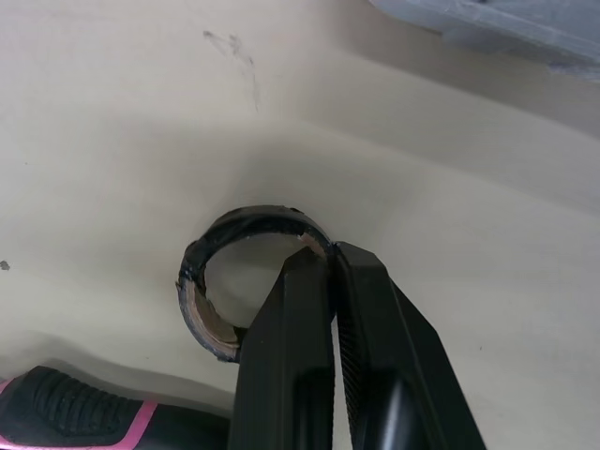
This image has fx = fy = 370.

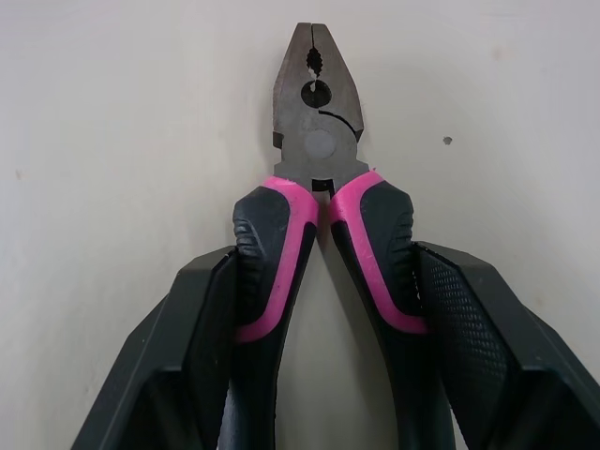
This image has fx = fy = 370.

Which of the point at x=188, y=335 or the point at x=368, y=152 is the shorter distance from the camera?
The point at x=188, y=335

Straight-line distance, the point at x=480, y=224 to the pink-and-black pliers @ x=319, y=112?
6.2 cm

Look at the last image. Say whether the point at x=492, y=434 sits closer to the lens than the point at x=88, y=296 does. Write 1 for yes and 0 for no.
1

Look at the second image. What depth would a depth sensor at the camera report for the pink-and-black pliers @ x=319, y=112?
10.9 cm

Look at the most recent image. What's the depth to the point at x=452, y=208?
11.8 cm

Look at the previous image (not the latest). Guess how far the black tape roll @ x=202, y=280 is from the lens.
10.0 cm

